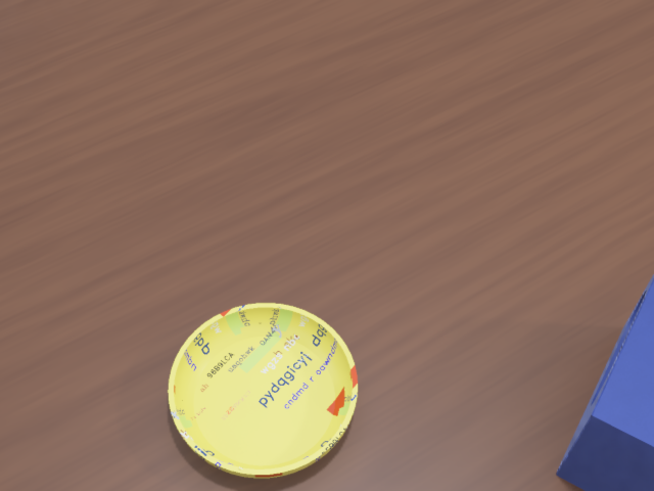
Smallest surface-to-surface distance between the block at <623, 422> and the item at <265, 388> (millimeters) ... 88 mm
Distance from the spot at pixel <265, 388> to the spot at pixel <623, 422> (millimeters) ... 152 mm
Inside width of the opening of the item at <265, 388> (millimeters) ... 76 mm
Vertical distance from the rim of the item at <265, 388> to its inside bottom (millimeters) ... 14 mm
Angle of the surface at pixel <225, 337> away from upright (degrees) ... 41°
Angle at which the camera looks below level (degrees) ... 55°
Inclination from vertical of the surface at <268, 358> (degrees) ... 90°
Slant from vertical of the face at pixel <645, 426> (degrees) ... 90°
